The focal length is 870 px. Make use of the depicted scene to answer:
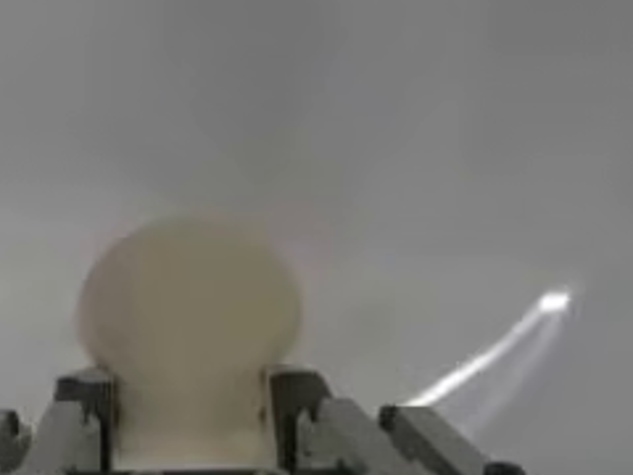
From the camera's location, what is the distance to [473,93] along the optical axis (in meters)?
0.312

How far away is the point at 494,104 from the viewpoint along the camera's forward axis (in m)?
0.314

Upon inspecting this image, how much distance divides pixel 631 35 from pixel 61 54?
0.198m

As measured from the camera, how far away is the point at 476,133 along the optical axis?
315 mm

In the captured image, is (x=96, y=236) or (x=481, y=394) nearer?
(x=96, y=236)

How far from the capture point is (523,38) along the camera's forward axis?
31.2cm

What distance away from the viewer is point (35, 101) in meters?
0.266

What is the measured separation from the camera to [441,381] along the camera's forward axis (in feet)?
1.061

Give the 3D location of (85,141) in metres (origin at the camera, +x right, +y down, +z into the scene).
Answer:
(-0.075, -0.031, 0.274)

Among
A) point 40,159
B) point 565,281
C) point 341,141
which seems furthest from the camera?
point 565,281

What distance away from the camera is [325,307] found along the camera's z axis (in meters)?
0.310

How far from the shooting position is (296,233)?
0.994 feet

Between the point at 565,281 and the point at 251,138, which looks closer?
the point at 251,138

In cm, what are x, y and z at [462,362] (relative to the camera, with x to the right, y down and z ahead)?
(4.9, 4.3, 32.1)

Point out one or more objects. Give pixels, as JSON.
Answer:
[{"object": "bun", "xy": [193, 307]}]

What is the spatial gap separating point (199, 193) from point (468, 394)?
123 mm

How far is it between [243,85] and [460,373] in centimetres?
12.7
